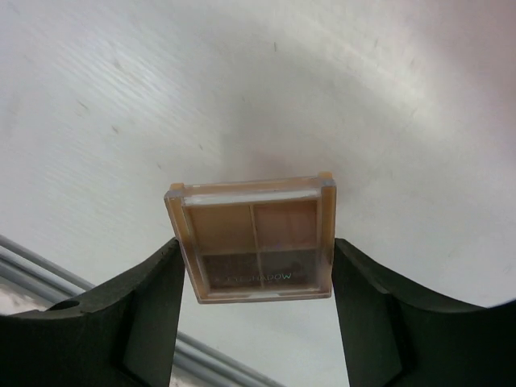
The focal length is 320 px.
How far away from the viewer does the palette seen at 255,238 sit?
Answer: 13.5 centimetres, roughly.
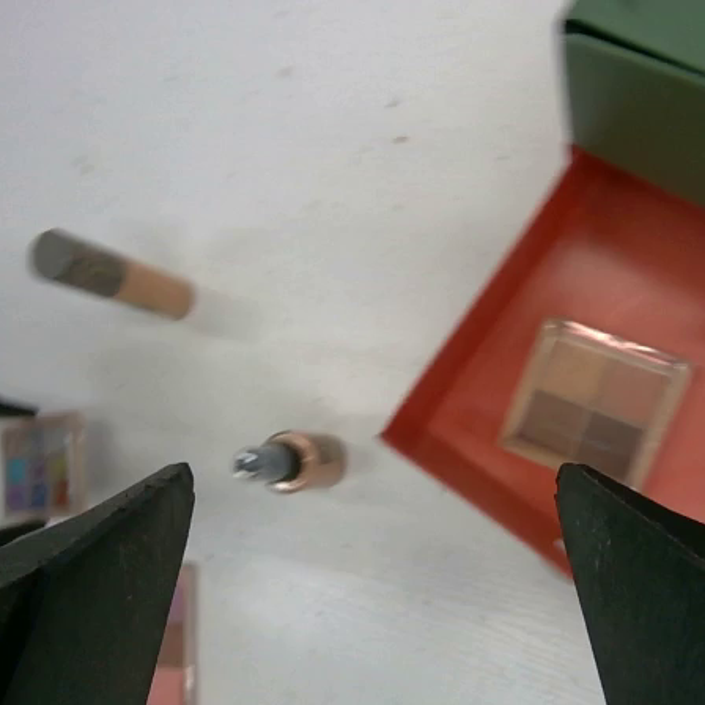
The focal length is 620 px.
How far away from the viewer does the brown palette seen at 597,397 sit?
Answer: 28.9 centimetres, roughly.
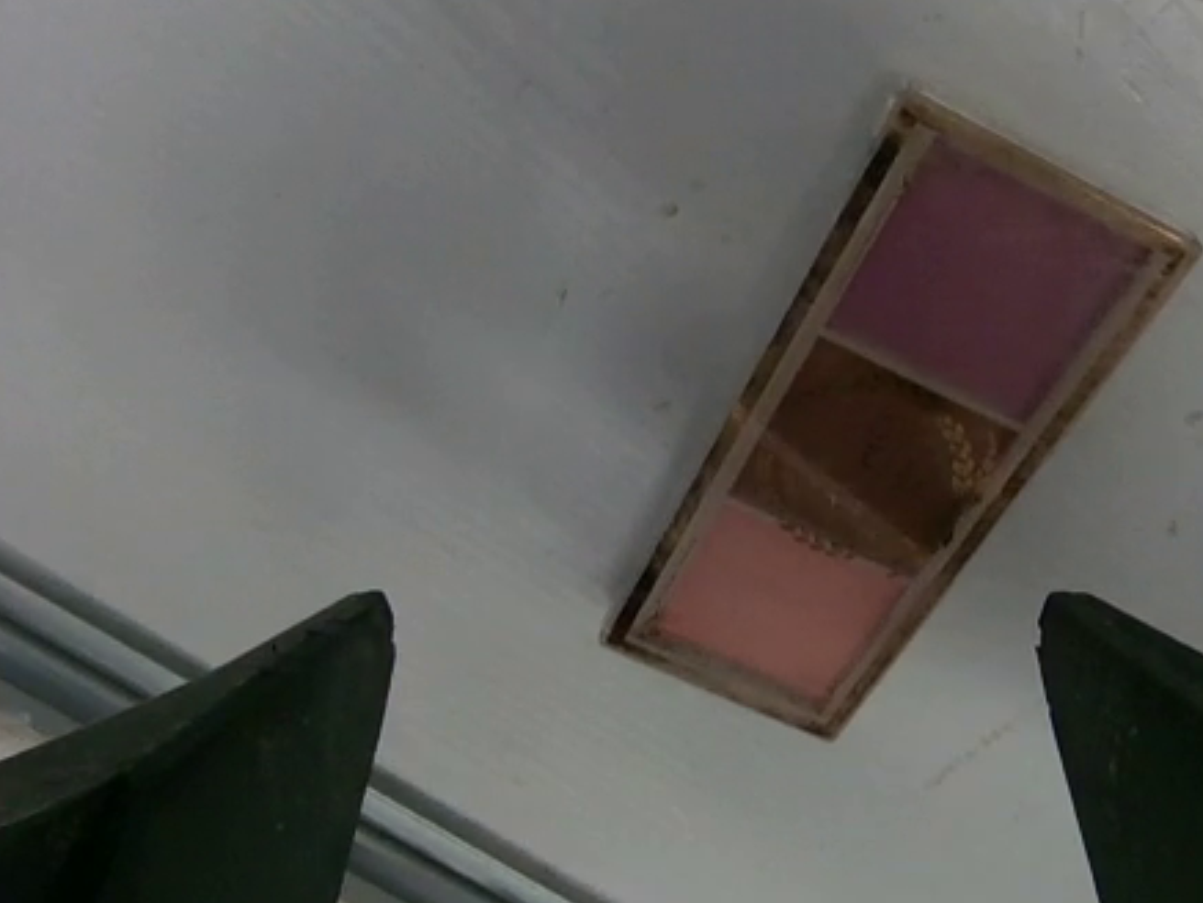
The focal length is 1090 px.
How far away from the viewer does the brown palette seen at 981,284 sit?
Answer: 15.3 centimetres, roughly.
